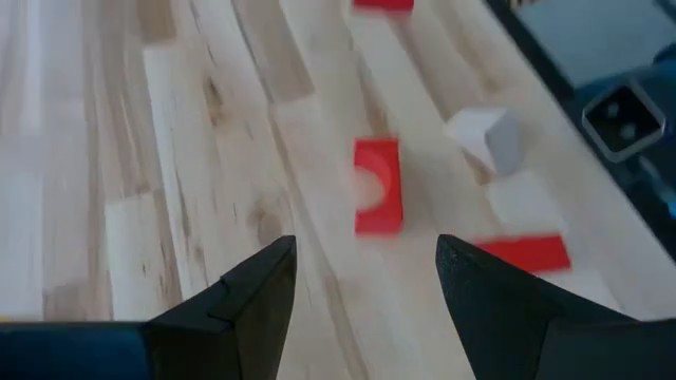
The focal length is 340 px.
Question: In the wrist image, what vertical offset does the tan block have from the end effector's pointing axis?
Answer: In the gripper frame, the vertical correction needed to align with the tan block is 11 millimetres up.

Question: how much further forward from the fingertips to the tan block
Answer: Along the gripper's pointing direction, the tan block lies ahead of the fingertips by 137 millimetres.

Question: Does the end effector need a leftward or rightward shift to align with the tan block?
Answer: Measured against the claw, the tan block lies right.

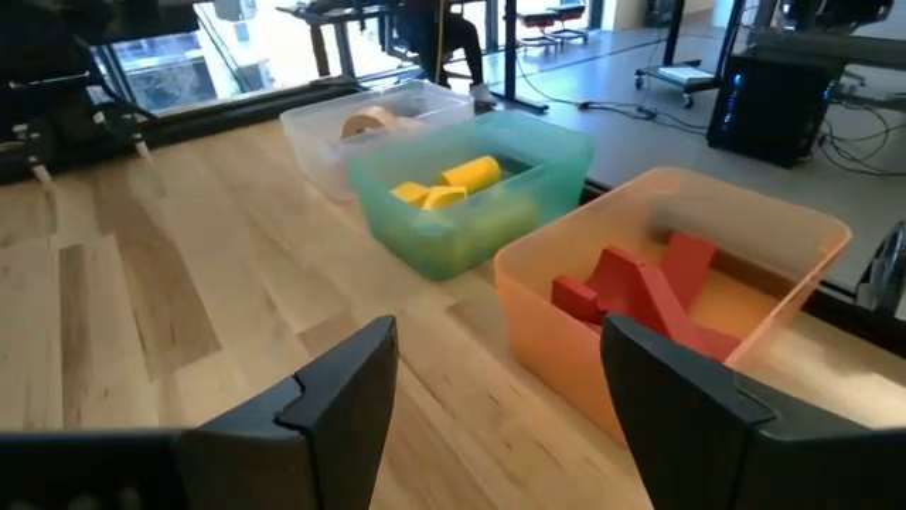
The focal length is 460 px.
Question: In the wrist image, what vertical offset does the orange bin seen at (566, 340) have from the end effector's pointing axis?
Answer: In the gripper frame, the vertical correction needed to align with the orange bin seen at (566, 340) is 62 millimetres down.

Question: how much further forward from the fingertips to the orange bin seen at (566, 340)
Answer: Along the gripper's pointing direction, the orange bin seen at (566, 340) lies ahead of the fingertips by 102 millimetres.

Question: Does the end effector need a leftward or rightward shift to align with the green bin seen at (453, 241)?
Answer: Measured against the claw, the green bin seen at (453, 241) lies left.

